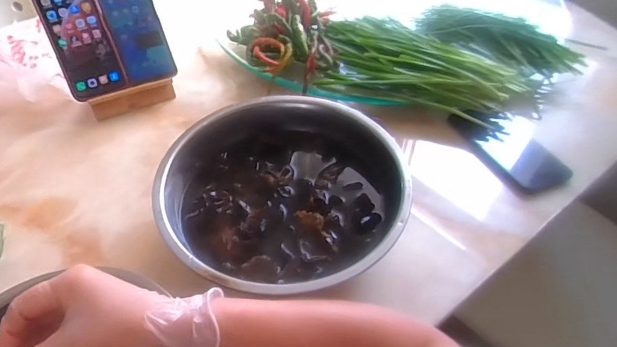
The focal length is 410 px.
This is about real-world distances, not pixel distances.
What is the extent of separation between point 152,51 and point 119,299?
1.526ft

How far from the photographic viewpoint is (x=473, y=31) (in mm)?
668

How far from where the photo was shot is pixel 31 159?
1.795 ft

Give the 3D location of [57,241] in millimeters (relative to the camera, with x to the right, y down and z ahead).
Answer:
(-301, 82, 464)

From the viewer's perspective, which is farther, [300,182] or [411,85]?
[411,85]

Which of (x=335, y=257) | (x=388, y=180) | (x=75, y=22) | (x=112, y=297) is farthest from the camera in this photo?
(x=75, y=22)

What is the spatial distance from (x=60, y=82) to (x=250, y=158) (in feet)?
1.13

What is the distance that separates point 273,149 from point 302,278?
17.7 cm

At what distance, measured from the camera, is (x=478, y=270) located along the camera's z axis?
42.1 cm

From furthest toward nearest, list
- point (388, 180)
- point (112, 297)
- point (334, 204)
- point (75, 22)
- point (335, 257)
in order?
1. point (75, 22)
2. point (388, 180)
3. point (334, 204)
4. point (335, 257)
5. point (112, 297)

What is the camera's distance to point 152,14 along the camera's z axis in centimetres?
61.5

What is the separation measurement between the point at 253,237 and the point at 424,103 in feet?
1.12

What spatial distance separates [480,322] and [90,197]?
4.116 ft

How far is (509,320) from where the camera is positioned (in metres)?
1.18

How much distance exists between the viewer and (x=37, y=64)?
599mm

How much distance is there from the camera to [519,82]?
59.3 cm

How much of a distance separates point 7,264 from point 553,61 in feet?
2.51

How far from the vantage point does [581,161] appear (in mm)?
801

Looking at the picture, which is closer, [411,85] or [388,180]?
[388,180]

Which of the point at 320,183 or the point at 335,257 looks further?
the point at 320,183

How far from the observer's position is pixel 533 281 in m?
1.02

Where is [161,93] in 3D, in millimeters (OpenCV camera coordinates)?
(-230, -124, 624)

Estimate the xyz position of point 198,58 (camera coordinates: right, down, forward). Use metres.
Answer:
(-0.200, -0.208, 0.732)
